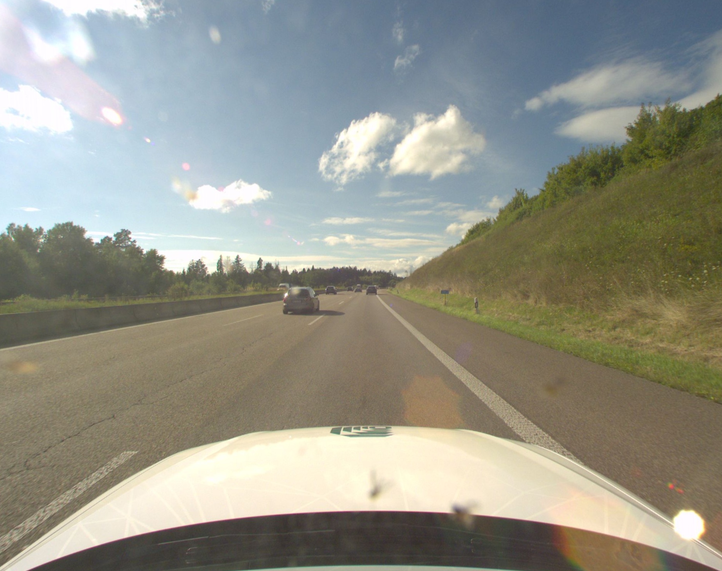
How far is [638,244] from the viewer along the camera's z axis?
16.0 m

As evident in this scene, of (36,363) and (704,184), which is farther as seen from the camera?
(704,184)

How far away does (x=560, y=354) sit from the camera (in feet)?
26.7

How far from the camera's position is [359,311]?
74.5 ft

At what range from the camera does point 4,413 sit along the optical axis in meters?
4.63

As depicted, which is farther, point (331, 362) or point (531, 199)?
point (531, 199)

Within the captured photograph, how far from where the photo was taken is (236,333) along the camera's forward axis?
41.4 feet

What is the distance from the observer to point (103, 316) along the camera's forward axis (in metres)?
15.3

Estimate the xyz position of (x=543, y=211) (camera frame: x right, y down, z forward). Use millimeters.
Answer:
(19309, -7690, 39834)

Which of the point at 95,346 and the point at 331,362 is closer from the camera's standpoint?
the point at 331,362

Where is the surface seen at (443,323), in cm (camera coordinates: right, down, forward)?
(324, 149, 1475)

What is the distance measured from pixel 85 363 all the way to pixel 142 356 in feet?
3.49

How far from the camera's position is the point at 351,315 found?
19820 millimetres

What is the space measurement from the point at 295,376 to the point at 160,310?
53.4ft

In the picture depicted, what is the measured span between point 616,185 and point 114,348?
31.7 metres

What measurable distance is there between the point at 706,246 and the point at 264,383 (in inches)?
566

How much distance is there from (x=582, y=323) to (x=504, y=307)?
24.8ft

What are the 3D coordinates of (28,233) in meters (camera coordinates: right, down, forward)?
(-65.22, -9.99, 72.42)

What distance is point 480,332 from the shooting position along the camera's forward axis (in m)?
11.9

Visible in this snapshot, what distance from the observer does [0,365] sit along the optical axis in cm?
768

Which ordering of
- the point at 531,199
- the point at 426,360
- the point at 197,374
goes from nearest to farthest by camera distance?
the point at 197,374, the point at 426,360, the point at 531,199

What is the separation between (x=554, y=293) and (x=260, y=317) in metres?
13.9

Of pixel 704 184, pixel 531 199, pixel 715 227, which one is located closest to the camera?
pixel 715 227
